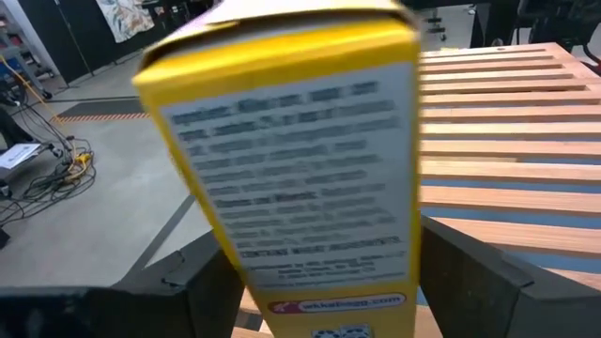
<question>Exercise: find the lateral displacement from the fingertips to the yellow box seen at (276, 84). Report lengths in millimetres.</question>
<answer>Left by 14 mm</answer>
